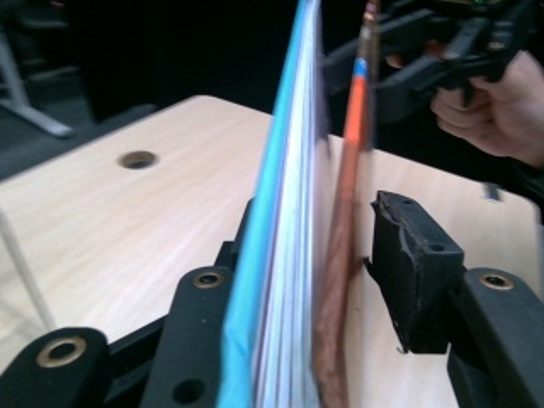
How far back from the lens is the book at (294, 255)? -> I'd estimate 6.8 cm.
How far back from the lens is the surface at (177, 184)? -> I'd estimate 47.9 cm.
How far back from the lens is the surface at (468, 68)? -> I'd estimate 19.8 cm.
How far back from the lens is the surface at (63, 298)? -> I'd estimate 33.3 cm.
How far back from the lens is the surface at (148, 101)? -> I'd estimate 164.6 cm.
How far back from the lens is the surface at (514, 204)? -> I'd estimate 50.0 cm.
